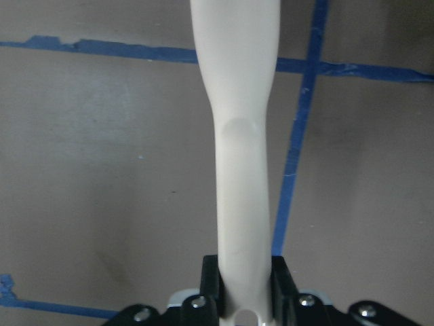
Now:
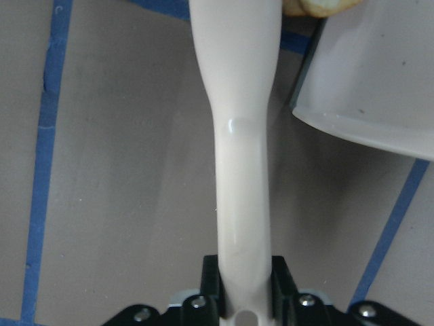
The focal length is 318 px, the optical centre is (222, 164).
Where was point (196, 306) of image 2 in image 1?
on the gripper
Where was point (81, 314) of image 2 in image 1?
hidden
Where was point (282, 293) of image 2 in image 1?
on the gripper
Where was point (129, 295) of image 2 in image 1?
[355, 296]
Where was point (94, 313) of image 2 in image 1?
hidden
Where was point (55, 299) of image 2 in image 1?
hidden
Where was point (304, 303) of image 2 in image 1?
on the gripper
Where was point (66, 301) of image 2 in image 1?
hidden
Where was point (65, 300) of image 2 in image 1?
hidden
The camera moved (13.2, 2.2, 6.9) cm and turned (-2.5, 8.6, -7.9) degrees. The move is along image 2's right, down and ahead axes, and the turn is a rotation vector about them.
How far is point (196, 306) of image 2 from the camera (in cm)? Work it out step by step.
In image 1: it moves with the camera, so can't triangulate
Depth by eye ~ 10.9 cm
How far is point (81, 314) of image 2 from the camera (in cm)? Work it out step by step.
In image 1: hidden, so can't triangulate
Depth by eye ~ 24.8 cm
